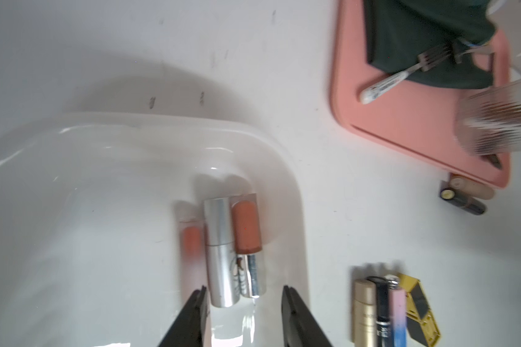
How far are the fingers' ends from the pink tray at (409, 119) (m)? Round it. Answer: Close to 0.31 meters.
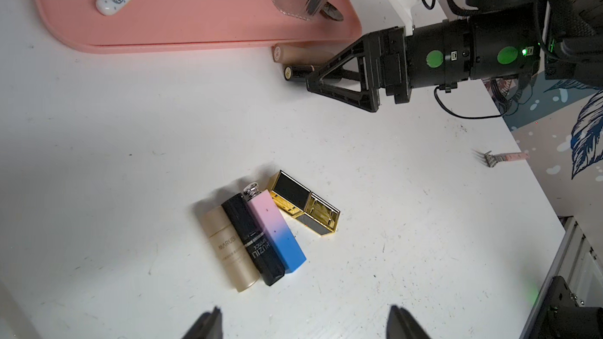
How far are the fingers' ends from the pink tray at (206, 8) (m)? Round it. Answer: Close to 0.32 meters.
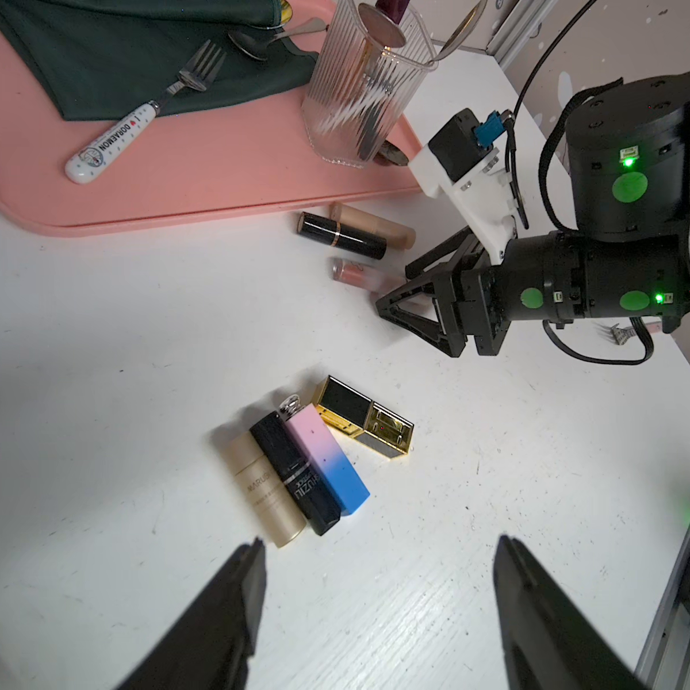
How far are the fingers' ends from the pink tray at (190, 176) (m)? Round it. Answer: Close to 0.30 meters.
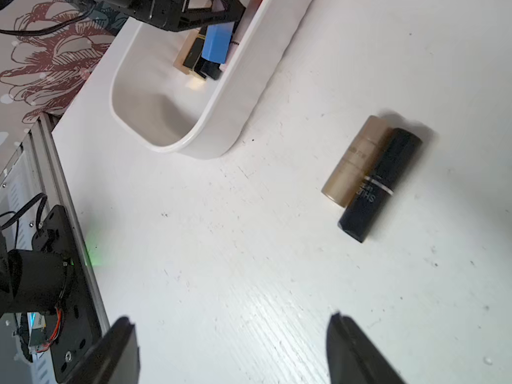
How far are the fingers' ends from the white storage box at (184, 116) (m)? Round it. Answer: Close to 0.30 meters.
